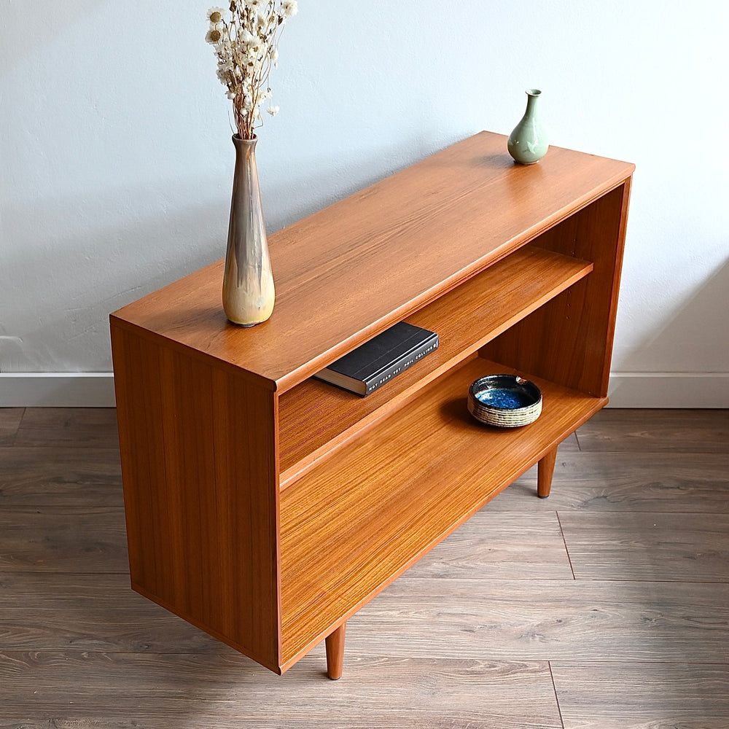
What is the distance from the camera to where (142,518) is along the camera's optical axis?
1.74 metres

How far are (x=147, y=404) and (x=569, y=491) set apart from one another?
1.27m

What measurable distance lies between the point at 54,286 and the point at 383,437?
3.36 ft

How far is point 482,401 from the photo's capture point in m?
2.34

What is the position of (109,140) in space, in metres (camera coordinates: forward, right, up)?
(2.37, -0.63, 0.55)

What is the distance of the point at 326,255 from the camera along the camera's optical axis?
1.79m

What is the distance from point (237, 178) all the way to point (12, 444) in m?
1.46

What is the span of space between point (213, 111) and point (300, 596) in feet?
4.00

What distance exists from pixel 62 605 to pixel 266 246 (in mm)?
1039

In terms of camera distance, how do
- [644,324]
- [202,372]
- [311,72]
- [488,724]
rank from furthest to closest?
1. [644,324]
2. [311,72]
3. [488,724]
4. [202,372]

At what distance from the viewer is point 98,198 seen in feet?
8.05

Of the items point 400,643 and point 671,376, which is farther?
point 671,376

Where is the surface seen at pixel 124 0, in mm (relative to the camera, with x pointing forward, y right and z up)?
(2209, -554, 839)

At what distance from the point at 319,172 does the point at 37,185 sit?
72cm

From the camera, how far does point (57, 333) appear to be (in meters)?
2.66

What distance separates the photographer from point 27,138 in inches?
93.4

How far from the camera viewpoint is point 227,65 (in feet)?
4.37

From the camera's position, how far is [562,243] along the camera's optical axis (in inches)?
91.9

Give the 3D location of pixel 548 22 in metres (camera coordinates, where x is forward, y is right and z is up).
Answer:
(2.31, 0.44, 0.83)

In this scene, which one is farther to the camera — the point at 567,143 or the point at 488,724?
the point at 567,143

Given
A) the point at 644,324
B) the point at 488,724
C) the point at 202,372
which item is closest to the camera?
the point at 202,372

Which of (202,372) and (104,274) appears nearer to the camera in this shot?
(202,372)

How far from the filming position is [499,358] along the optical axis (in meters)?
2.56
